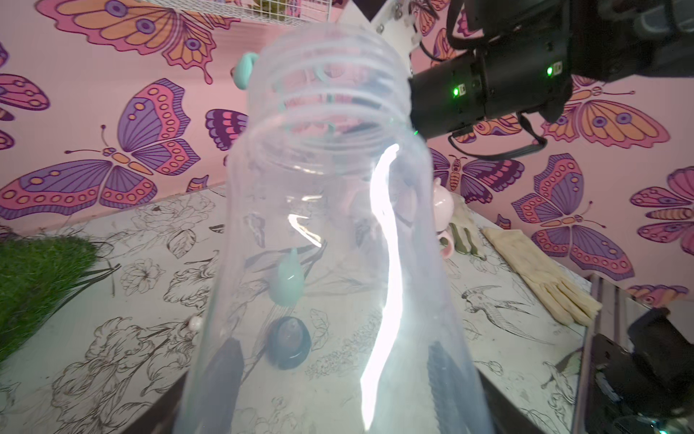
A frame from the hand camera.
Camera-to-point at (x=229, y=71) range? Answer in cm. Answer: ~50.1 cm.
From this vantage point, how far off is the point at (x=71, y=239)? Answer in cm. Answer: ~34.2 cm.
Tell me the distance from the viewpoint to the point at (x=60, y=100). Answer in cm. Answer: ~36.4 cm.
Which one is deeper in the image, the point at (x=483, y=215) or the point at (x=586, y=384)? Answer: The point at (x=483, y=215).
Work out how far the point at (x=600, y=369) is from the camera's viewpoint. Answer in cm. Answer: ~39.5 cm.
